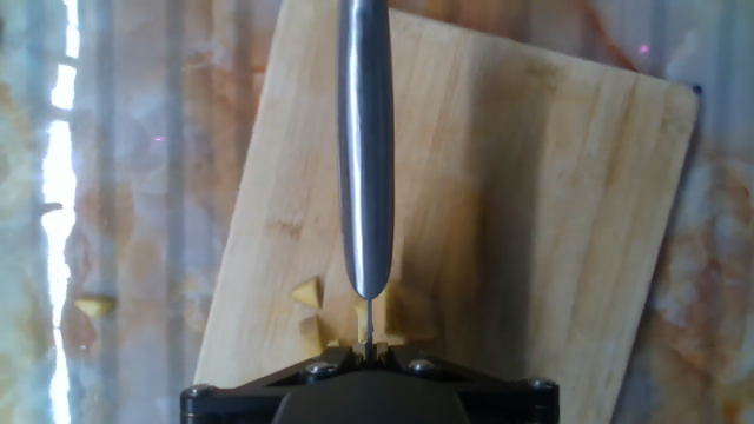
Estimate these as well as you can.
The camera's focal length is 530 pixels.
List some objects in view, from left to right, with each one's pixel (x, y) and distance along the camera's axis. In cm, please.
1. yellow food piece: [94, 306], 31.9 cm
2. yellow food piece: [306, 293], 30.2 cm
3. yellow food piece: [310, 328], 30.3 cm
4. yellow food piece: [410, 315], 30.1 cm
5. wooden cutting board: [535, 187], 30.0 cm

